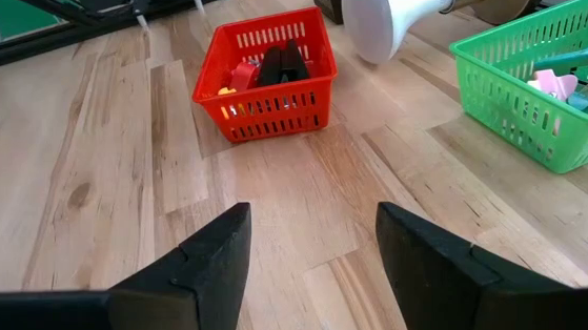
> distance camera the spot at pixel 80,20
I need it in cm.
60.1cm
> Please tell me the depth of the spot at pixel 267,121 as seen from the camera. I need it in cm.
29.0cm
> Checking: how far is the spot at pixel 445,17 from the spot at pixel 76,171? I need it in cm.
45.3cm
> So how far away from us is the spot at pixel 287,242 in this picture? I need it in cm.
22.7cm
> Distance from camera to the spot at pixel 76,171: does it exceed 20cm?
Yes
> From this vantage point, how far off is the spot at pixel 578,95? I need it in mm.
233mm
